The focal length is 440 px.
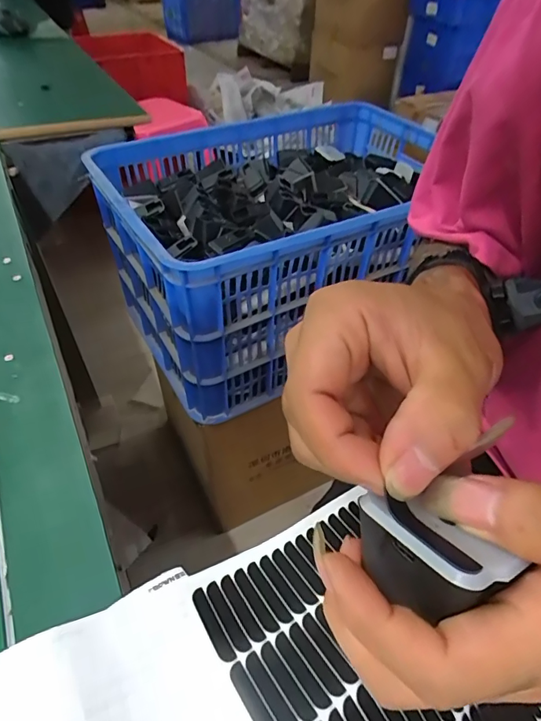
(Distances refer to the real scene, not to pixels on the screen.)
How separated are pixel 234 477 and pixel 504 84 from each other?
30.06 inches

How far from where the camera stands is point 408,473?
140 millimetres

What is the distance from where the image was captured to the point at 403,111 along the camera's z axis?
2.177 metres

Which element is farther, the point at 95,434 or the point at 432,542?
the point at 95,434

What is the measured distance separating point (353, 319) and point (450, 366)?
0.121 feet

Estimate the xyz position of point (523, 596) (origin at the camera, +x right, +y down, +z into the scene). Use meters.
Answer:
(0.071, 0.067, 0.125)

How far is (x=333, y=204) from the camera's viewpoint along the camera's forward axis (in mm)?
704

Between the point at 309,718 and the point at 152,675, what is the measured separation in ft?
0.240

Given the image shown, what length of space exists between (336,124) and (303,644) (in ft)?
2.999

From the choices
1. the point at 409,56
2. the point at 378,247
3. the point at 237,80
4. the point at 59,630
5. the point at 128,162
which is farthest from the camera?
the point at 409,56

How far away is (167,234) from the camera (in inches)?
25.04

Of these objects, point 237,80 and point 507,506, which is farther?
point 237,80

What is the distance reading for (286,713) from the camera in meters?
0.200

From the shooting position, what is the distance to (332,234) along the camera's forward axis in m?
0.566

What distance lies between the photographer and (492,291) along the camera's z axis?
0.943 ft

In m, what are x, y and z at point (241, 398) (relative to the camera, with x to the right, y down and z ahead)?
(-0.046, 0.061, 0.714)

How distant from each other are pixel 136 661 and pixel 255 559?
0.274 feet

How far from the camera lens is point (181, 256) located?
60.2 centimetres

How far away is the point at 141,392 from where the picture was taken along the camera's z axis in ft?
4.071

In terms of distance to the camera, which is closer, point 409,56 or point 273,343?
point 273,343

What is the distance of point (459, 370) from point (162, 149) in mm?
760

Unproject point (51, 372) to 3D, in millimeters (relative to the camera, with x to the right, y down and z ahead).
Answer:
(-165, 9, 333)

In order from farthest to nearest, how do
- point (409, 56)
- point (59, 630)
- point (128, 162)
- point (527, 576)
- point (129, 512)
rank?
point (409, 56), point (129, 512), point (128, 162), point (59, 630), point (527, 576)
